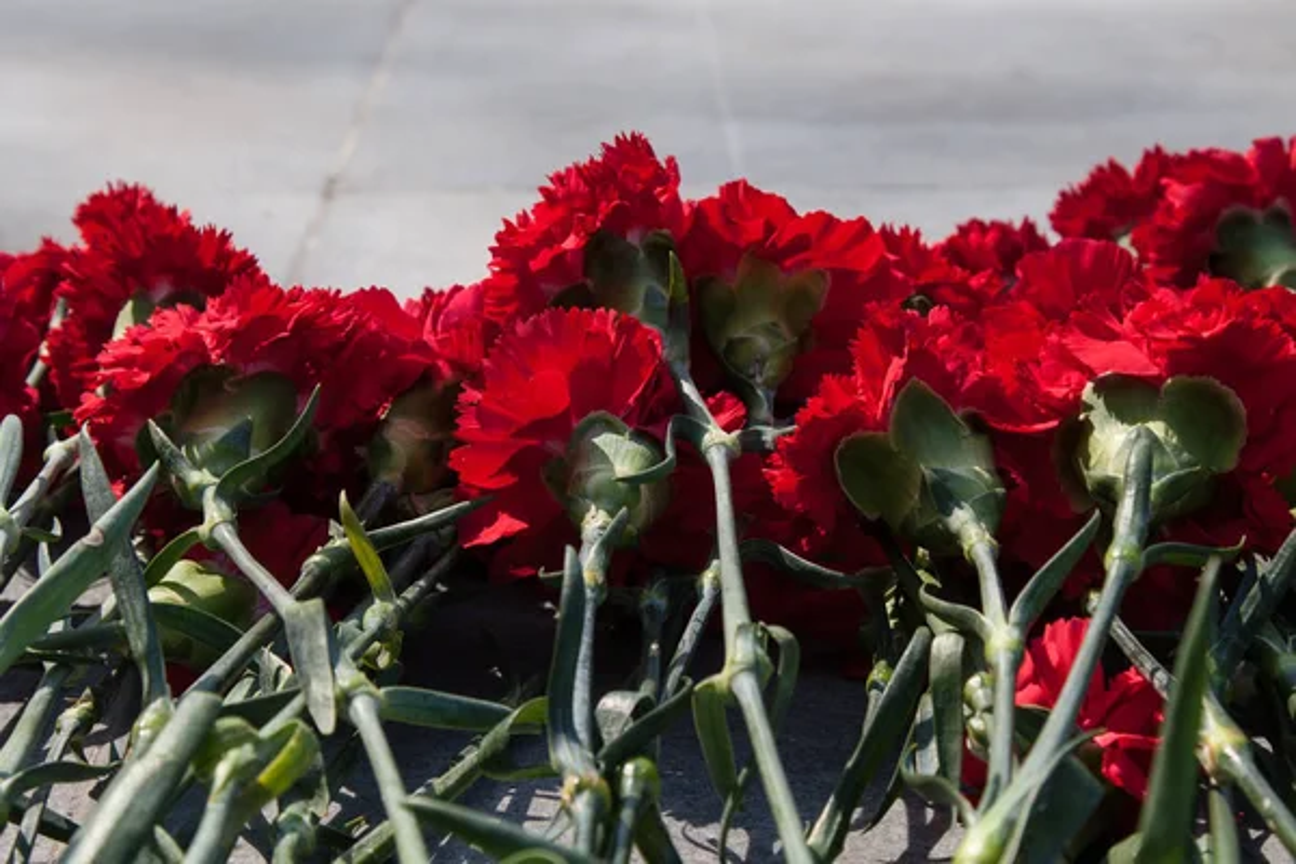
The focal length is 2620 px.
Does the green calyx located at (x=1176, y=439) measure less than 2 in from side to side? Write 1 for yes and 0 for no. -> 1
